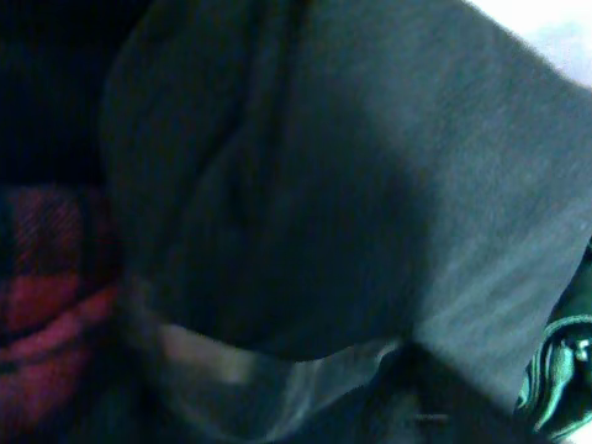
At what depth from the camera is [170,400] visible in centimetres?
8.3

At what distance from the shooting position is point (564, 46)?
20.3 centimetres

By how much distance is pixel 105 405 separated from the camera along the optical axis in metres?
0.07

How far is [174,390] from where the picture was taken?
84mm

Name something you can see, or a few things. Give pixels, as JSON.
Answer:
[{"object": "black garment", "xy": [375, 185]}]

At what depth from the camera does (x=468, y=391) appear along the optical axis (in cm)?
6.9
